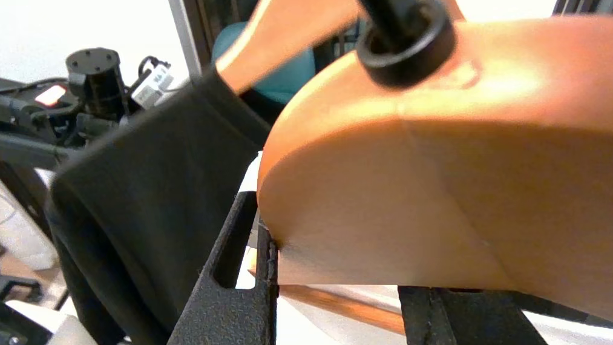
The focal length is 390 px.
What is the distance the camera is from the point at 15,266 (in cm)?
153.2

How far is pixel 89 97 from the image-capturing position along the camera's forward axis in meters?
0.42

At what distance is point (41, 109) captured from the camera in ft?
1.45

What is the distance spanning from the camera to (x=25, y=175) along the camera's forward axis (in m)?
1.25

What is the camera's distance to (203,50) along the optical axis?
1.68 metres

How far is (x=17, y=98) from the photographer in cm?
45.4

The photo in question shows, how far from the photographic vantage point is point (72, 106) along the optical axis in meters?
0.43

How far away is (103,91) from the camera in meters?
0.42

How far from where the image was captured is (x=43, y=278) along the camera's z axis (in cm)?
151.4
